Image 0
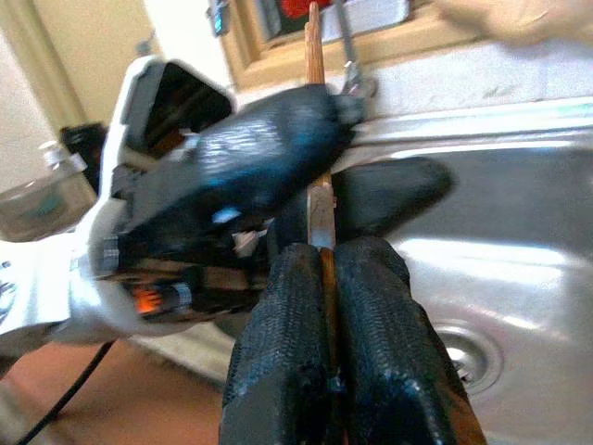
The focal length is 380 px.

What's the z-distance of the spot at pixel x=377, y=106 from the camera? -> About 59 centimeters.
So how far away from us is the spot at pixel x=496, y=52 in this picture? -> Roughly 47 centimeters from the viewpoint.
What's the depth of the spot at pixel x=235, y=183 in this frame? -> 9 centimeters.
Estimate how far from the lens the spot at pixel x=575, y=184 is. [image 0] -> Estimated at 39 centimeters.
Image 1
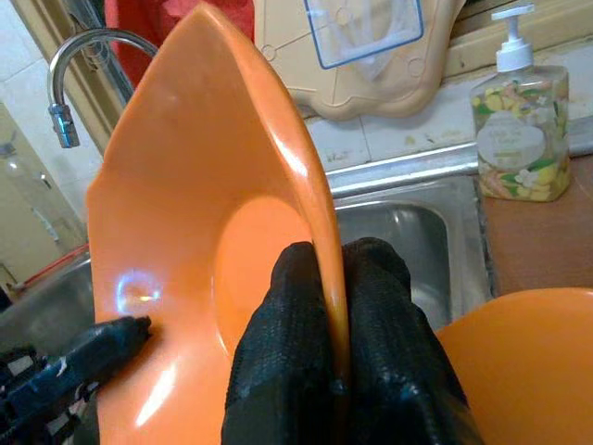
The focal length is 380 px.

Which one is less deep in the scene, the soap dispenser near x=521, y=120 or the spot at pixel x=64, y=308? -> Going with the soap dispenser near x=521, y=120.
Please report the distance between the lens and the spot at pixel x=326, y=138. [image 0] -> Somewhere near 8 centimeters.
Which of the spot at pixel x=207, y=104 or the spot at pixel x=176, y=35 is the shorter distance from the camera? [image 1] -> The spot at pixel x=176, y=35 is nearer.
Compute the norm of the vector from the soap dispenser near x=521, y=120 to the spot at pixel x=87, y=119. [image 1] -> roughly 71 centimeters
